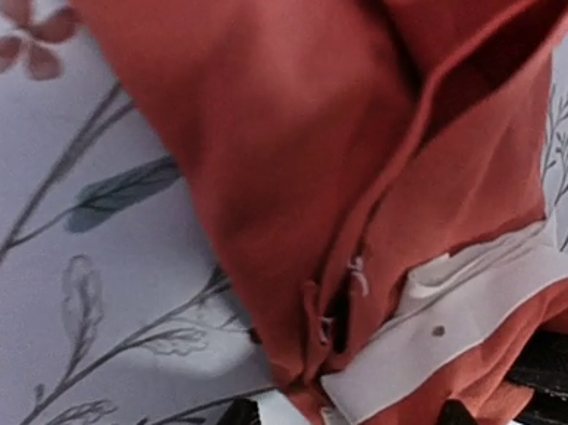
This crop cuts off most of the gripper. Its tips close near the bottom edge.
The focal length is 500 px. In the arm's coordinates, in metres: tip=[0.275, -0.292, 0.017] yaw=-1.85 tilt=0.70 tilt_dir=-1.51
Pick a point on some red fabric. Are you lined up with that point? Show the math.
Red fabric: at (329, 6)
Where the gripper would land if lowered straight down: (348, 421)
Gap right in the image ≈ 0.001 m
Gap up in the image ≈ 0.080 m
Image right, in the arm's axes = (cos(yaw), sin(yaw)) = (cos(-1.85), sin(-1.85)) = (-0.276, -0.961)
Image up, in the arm's axes = (-sin(yaw), cos(yaw)) = (0.961, -0.276)
Move = gap right × image right + gap up × image up = 0.001 × (-0.276, -0.961) + 0.080 × (0.961, -0.276) = (0.077, -0.023) m
New position = tip + move = (0.275, -0.292) + (0.077, -0.023) = (0.352, -0.315) m
Length of the move = √(0.077² + (-0.023)²) = 0.080 m
Lined up (within 0.02 m)? 0.080 ≥ 0.02, so no
